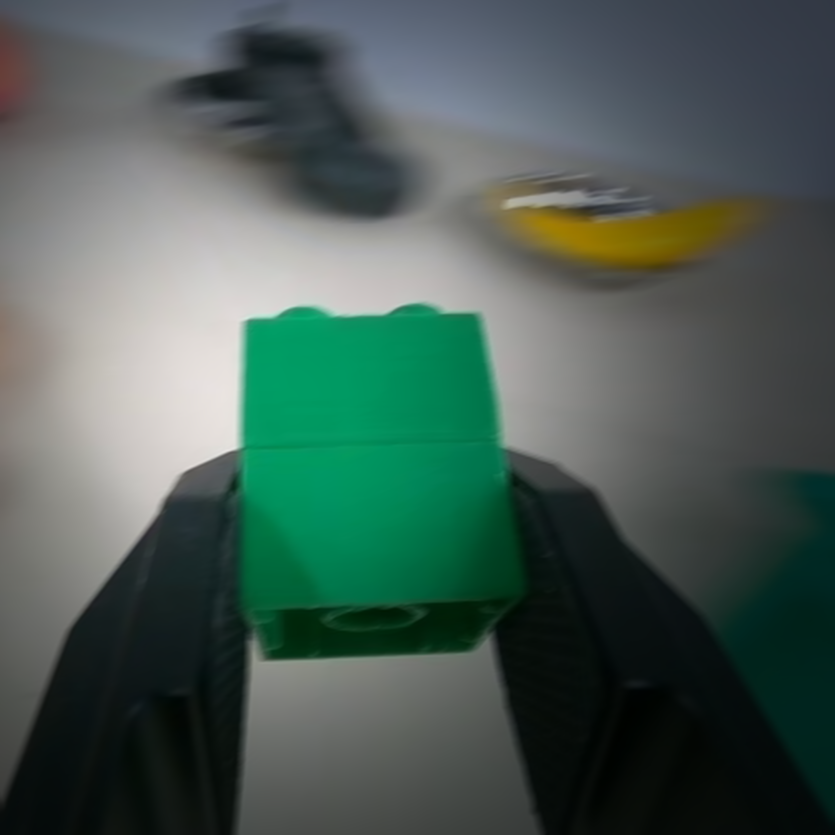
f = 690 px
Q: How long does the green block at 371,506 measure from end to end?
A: About 48 millimetres.
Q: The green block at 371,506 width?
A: About 33 millimetres.
